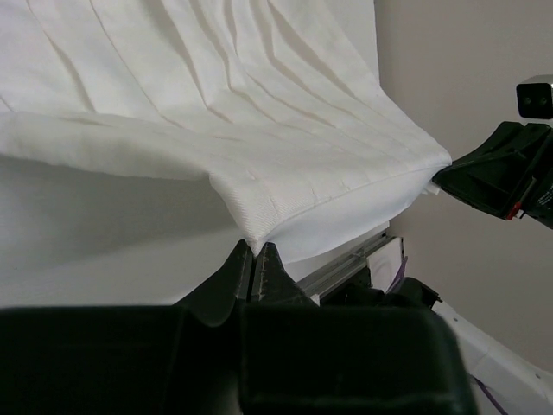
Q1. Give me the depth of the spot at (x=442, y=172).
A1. Roughly 14 in

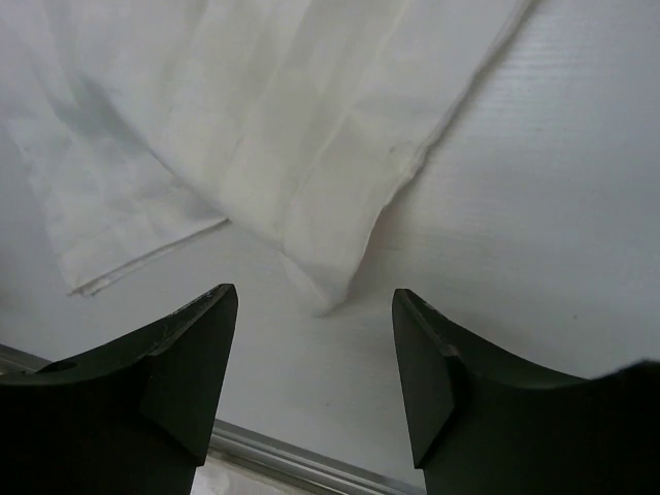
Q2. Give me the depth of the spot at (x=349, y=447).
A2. Roughly 11 in

